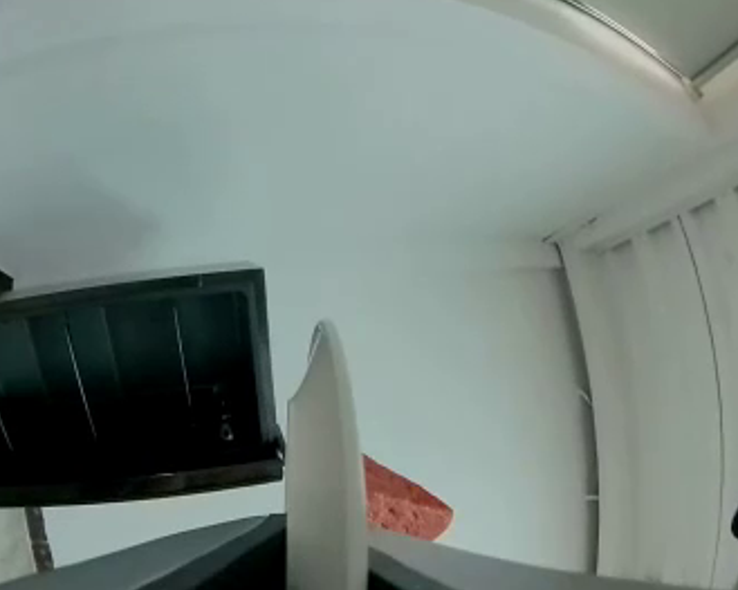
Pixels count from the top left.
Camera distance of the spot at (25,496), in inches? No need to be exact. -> 15 in
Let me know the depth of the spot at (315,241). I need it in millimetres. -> 1388 mm
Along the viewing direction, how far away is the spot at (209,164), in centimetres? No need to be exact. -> 81 cm
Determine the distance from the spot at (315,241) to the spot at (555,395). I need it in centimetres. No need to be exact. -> 154 cm
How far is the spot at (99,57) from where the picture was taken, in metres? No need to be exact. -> 0.43 m
